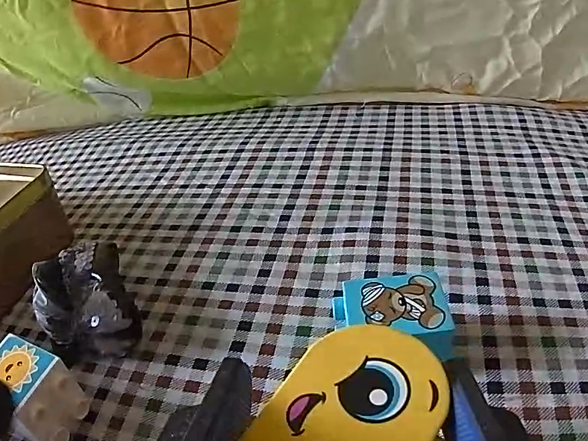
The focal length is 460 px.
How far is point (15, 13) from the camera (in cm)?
30.2
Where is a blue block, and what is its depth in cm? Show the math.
Location: (412, 304)
Opposite edges: (342, 284), (453, 320)
Apparent span = √((453 - 342)² + (320 - 284)²) = 117 px
Actual span ≈ 4.4 cm
Depth = focal length × actual span / apparent span = 460 × 4.4 / 117 = 17.3 cm
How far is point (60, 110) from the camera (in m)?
0.397
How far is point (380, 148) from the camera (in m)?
0.327
